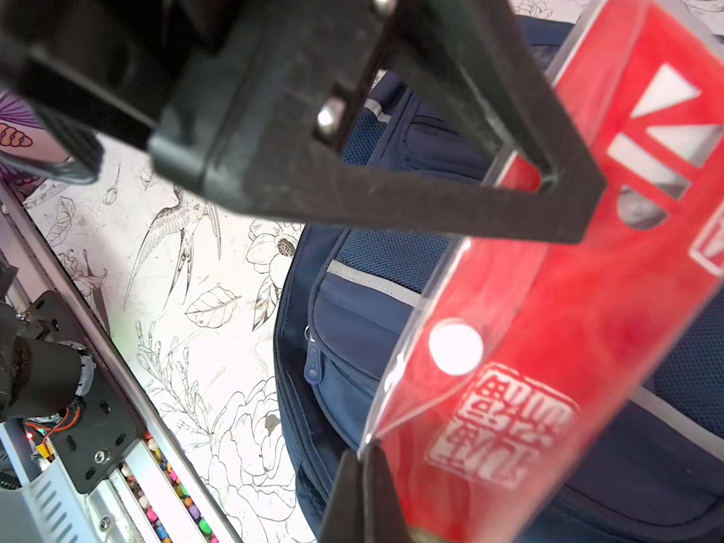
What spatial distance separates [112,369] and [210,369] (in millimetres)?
106

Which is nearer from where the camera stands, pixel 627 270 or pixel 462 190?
pixel 462 190

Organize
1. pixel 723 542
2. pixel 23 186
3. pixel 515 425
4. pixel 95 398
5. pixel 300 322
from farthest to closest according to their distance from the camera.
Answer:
pixel 23 186, pixel 95 398, pixel 300 322, pixel 723 542, pixel 515 425

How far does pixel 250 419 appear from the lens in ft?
1.082

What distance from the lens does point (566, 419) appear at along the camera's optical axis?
109 millimetres

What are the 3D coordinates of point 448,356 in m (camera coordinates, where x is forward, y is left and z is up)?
(0.099, -0.023, -0.021)

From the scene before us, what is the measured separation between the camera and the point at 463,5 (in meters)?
0.065

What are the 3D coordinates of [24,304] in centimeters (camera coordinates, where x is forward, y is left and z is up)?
(41.5, 37.8, -3.4)

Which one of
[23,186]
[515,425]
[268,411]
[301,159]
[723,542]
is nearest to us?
[301,159]

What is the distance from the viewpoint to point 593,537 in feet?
0.582

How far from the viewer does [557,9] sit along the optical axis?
40.5 centimetres

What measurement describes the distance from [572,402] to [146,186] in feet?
1.559

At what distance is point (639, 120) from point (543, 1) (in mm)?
430

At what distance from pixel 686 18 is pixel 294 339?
9.94 inches

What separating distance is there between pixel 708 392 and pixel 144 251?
0.471 metres

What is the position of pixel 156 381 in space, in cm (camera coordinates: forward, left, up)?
(35.8, 19.7, -9.8)

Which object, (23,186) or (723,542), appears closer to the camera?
(723,542)

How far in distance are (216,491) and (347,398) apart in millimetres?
172

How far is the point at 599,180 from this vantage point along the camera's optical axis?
0.279ft

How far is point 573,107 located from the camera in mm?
88

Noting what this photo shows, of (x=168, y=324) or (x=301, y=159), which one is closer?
(x=301, y=159)

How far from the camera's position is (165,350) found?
36.6 cm

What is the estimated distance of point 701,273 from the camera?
10.2 centimetres
